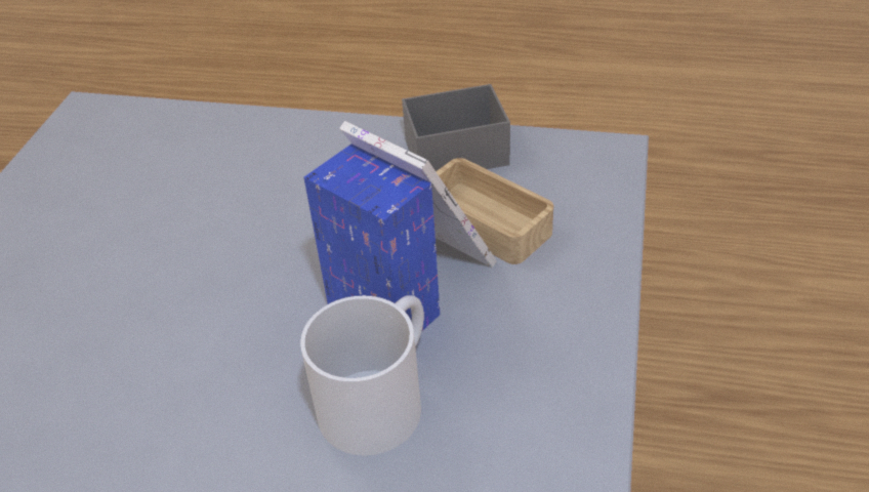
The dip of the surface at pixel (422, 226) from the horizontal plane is 90 deg.
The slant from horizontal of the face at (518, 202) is 90 deg.
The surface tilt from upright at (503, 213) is 90 deg.
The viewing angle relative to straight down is 47 deg.
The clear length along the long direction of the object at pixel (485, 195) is 115 millimeters.
